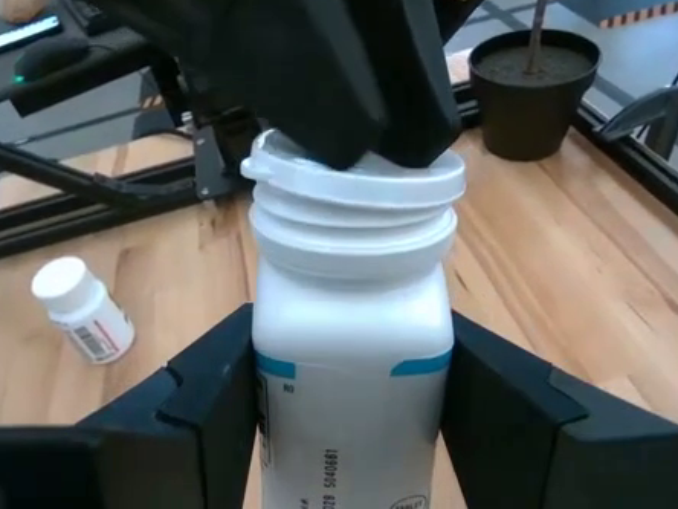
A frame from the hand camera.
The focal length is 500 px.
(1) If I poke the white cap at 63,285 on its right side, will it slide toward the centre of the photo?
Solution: no
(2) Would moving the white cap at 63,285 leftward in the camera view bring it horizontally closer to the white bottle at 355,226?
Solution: no
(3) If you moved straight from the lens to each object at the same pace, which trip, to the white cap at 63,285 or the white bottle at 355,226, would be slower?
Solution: the white cap
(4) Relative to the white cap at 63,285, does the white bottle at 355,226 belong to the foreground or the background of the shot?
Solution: the foreground
